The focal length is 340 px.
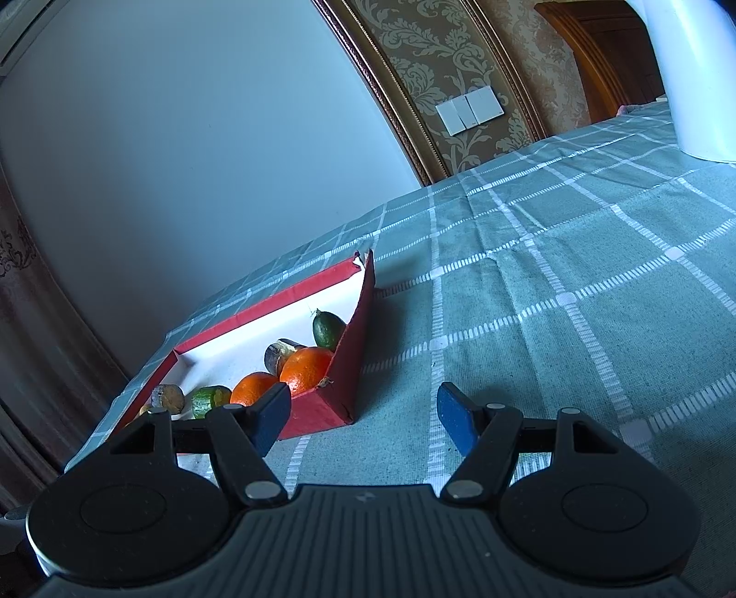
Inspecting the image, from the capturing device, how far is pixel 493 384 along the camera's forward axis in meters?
0.170

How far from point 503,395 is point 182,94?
1.064 m

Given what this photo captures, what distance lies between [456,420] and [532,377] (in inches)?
3.15

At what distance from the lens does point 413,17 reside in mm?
649

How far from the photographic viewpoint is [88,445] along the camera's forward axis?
0.434 meters

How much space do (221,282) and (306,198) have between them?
36.5cm

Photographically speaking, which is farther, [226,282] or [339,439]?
[226,282]

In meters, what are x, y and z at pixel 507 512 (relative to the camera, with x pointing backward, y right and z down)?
(-0.049, 0.025, 0.036)

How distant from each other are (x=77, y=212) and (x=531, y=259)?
129.1cm

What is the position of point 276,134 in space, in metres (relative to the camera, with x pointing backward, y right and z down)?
(-0.826, -0.237, -0.469)

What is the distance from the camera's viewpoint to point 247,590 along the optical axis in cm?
3.3

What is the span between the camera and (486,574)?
36mm

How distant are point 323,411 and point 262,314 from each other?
0.756 ft

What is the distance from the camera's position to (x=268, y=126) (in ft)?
2.674

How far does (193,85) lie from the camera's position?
742 millimetres

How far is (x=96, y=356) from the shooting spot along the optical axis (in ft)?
3.229

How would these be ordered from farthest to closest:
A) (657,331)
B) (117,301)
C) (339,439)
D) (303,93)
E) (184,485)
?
(117,301), (303,93), (339,439), (657,331), (184,485)

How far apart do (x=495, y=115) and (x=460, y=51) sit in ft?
0.660

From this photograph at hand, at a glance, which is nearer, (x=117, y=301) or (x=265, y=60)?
(x=265, y=60)

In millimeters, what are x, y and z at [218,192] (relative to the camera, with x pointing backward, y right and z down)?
(-878, -415, -330)

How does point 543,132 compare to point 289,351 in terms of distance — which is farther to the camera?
point 543,132

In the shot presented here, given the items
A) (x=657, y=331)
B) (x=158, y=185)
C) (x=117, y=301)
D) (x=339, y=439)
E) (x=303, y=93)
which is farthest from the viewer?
(x=117, y=301)

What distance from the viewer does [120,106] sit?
28.82 inches
